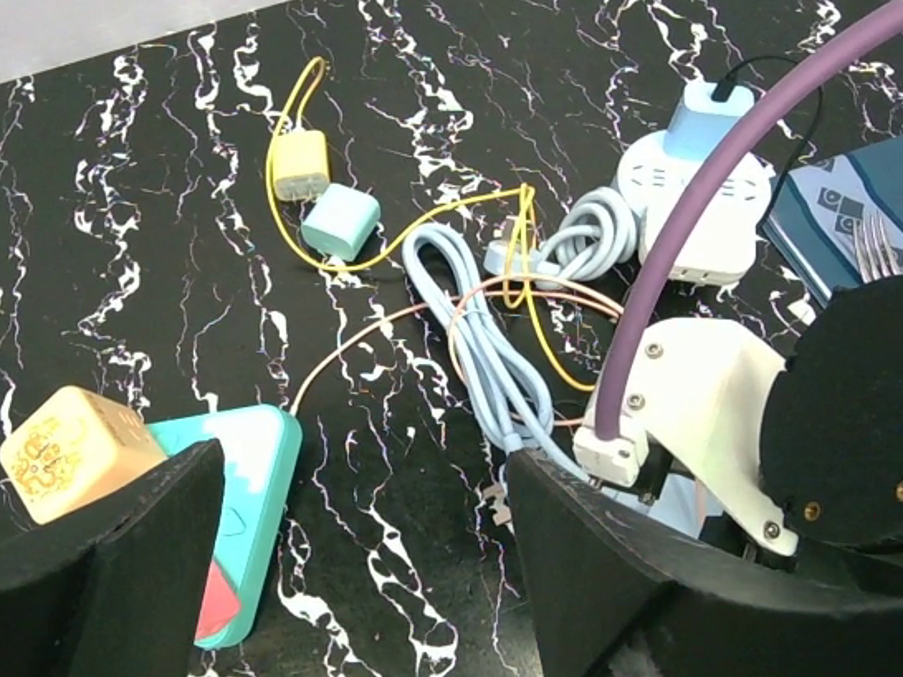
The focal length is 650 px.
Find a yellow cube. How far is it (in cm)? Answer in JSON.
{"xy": [78, 454], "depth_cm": 32.3}
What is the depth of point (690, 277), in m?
0.398
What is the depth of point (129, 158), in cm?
53.3
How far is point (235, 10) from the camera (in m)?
0.597
